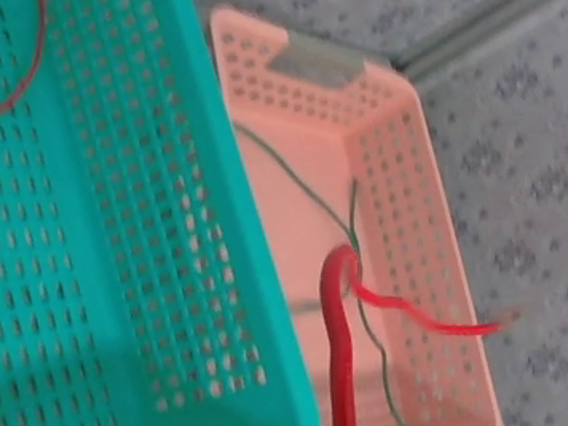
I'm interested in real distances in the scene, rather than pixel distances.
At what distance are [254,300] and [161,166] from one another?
0.089 m

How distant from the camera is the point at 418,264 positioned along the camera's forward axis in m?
0.497

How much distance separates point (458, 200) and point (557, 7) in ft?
0.727

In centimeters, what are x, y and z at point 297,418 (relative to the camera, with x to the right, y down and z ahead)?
(0.6, 9.7, 29.0)

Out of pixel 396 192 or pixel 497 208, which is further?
pixel 497 208

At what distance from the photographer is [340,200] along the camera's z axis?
53.3cm

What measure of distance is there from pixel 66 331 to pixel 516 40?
53.6cm

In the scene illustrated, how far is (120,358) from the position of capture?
13.76 inches

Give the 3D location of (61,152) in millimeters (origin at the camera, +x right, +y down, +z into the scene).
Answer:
(-127, -34, 374)

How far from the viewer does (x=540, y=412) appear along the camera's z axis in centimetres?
63.3

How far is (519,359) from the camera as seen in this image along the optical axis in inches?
25.57

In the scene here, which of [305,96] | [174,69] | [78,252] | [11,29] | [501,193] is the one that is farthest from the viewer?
[501,193]

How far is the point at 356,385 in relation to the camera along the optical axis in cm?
46.8

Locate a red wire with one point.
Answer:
[337,390]

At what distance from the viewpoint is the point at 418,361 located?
0.487m

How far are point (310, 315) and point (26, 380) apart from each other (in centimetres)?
20.8

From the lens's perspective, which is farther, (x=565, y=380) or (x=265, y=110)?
(x=565, y=380)

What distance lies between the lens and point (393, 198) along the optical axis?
522 mm
